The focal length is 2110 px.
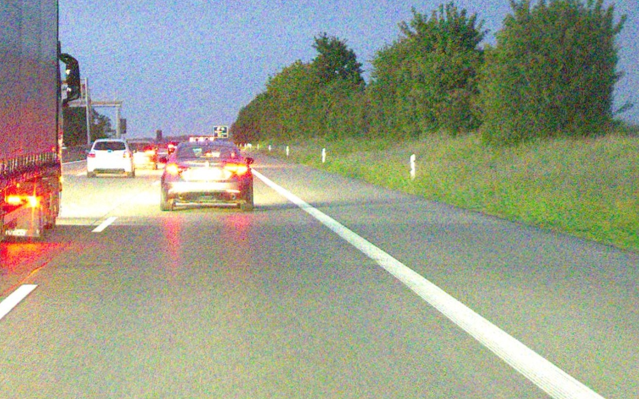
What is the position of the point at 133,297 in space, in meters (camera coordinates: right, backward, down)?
(-1.72, -19.49, 0.90)

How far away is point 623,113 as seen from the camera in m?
69.0

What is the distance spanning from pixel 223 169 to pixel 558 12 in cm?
3073

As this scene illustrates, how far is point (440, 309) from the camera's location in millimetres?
18329

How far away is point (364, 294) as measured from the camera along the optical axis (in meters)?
20.0

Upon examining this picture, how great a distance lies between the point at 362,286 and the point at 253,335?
488 cm

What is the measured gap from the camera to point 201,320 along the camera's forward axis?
17.3 metres

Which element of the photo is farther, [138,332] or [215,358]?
[138,332]

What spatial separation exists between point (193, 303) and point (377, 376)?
19.2ft

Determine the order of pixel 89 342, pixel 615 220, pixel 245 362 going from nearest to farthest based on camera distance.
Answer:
pixel 245 362
pixel 89 342
pixel 615 220

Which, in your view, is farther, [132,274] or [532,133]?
[532,133]

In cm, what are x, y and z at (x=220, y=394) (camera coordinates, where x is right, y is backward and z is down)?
(-58, -1236, 114)

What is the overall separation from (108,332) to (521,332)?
3168mm

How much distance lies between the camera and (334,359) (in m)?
14.4

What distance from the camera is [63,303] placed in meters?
18.7

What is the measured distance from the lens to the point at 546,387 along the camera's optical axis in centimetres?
1293

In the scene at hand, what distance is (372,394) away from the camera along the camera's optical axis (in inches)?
491

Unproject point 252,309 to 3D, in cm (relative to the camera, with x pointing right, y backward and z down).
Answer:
(-58, -1827, 94)

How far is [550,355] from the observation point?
48.0 ft

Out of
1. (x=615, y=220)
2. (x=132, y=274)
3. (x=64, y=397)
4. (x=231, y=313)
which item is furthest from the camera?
(x=615, y=220)

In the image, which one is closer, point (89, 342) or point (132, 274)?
point (89, 342)

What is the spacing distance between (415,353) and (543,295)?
5349mm

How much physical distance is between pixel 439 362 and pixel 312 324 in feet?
9.33
